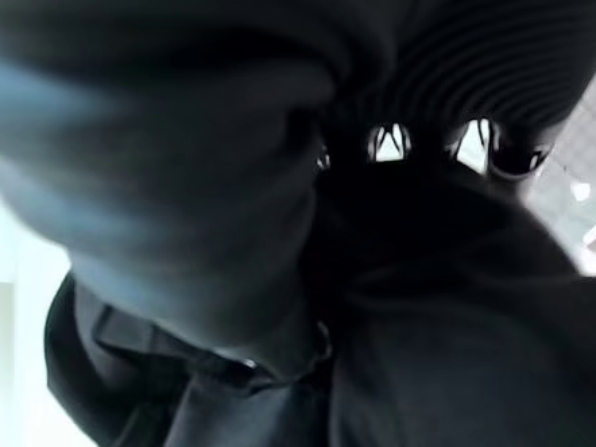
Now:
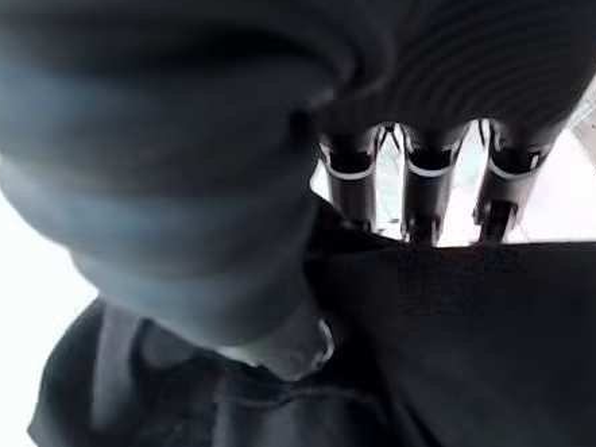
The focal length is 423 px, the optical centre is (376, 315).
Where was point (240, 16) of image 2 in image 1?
on the gripper
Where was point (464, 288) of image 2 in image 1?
moved
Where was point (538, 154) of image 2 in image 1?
on the gripper
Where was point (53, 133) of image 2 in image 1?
on the gripper
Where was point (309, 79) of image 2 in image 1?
on the gripper
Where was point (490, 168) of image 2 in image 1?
on the gripper
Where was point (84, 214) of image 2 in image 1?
on the gripper
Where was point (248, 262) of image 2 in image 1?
on the gripper
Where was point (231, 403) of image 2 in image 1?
on the gripper
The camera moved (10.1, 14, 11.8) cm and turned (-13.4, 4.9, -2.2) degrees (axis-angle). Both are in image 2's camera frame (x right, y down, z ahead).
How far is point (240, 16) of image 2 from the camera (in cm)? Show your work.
In image 1: it moves with the camera, so can't triangulate
Depth by eye ≈ 4.4 cm
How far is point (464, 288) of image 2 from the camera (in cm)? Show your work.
In image 1: it moved, so can't triangulate
Depth by eye ≈ 8.9 cm
